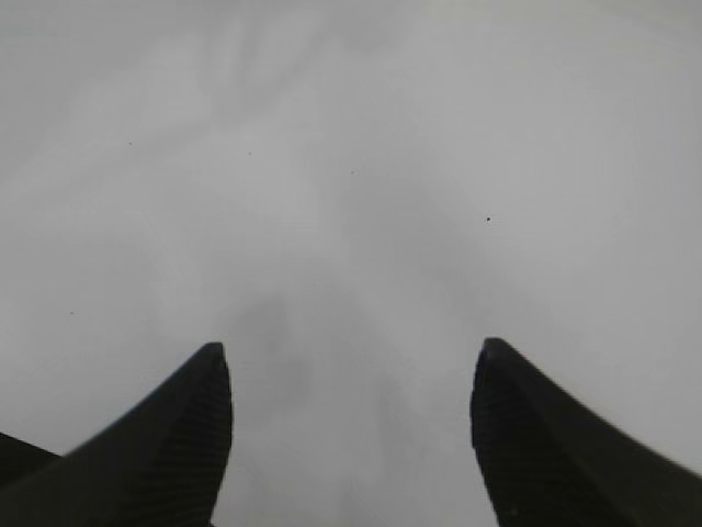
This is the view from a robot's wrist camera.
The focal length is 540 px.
pixel x=68, y=356 depth value = 278 millimeters.
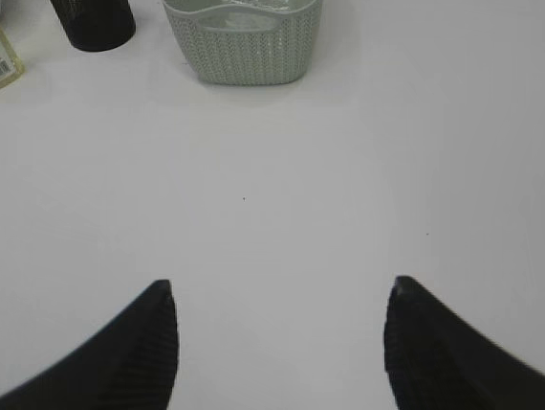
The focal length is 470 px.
pixel x=186, y=295 depth value = 360 millimeters.
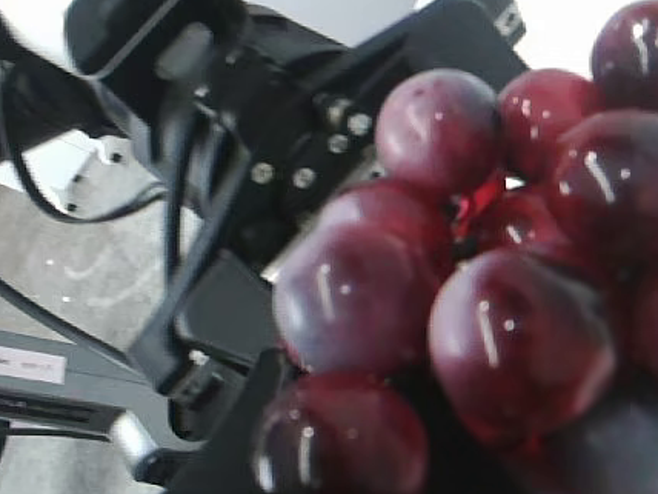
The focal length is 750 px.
pixel x=271, y=416 depth value = 81 millimeters.
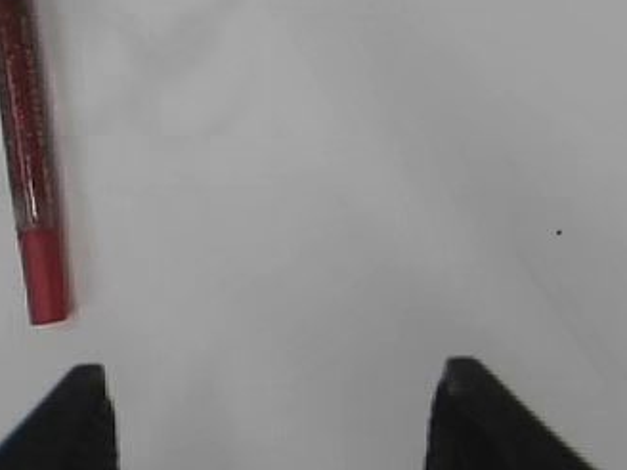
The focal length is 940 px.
pixel x=543, y=352 depth value = 303 millimeters.
